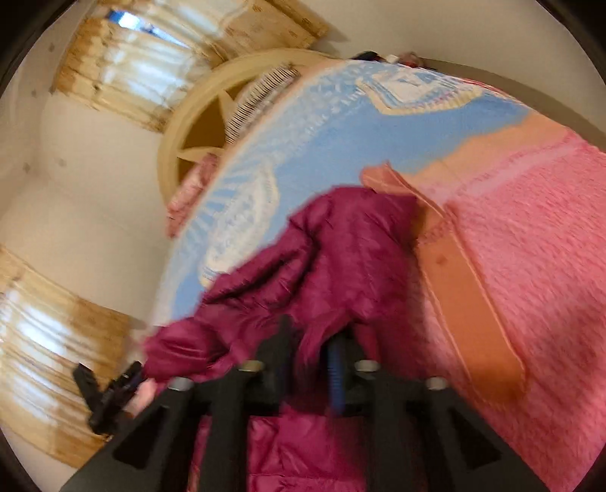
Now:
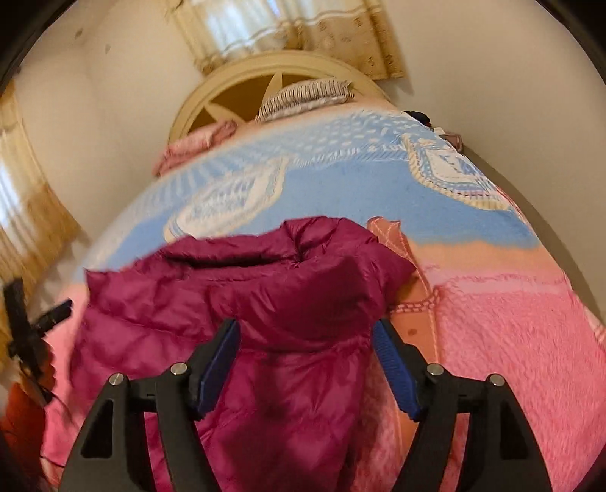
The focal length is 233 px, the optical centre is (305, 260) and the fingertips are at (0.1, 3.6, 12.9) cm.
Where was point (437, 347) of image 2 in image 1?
[471, 265]
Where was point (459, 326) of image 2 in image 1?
[485, 232]
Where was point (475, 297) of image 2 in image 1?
[490, 196]
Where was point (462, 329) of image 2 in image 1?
[489, 234]
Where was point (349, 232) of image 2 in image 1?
[344, 197]
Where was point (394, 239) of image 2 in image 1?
[388, 180]
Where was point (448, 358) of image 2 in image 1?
[487, 271]
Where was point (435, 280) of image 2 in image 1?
[441, 198]
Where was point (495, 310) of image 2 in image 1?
[515, 199]
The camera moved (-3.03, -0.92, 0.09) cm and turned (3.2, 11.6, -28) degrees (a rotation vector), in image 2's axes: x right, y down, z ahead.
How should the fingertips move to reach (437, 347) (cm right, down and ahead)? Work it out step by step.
Same point in image 1: (471, 265)
Lens distortion: significant, but it mostly cancels in the depth
Without the rotation = (471, 265) rotated by (-3.2, -11.6, 28) degrees = (389, 336)
Parallax in x = 389 - 437 = -48 px
Pixels from centre = 389 - 305 = 84 px
Depth = (focal length * move right - pixels from centre * move ahead) / parallax = (233 * (-3.03) - 84 * 0.09) / (-48) = (-705.99 - 7.56) / (-48) = -713.55 / (-48) = 14.9 cm
Right of the camera ≈ 10.1 cm
Down from the camera ≈ 6.8 cm
From the fingertips = (right, down, depth) - fingertips = (10.1, 6.8, 14.9) - (0.1, 3.6, 12.9) = (10.0, 3.2, 2.0) cm
Between the fingers? no
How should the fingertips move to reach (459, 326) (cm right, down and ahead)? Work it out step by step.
Same point in image 1: (485, 232)
Lens distortion: significant, but it mostly cancels in the depth
Without the rotation = (485, 232) rotated by (-3.2, -11.6, 28) degrees = (411, 314)
Parallax in x = 411 - 459 = -48 px
Pixels from centre = 411 - 305 = 106 px
Depth = (focal length * move right - pixels from centre * move ahead) / parallax = (233 * (-3.03) - 106 * 0.09) / (-48) = (-705.99 - 9.54) / (-48) = -715.53 / (-48) = 14.9 cm
Right of the camera ≈ 12.2 cm
Down from the camera ≈ 5.2 cm
From the fingertips = (right, down, depth) - fingertips = (12.2, 5.2, 14.9) - (0.1, 3.6, 12.9) = (12.1, 1.6, 2.0) cm
Between the fingers? no
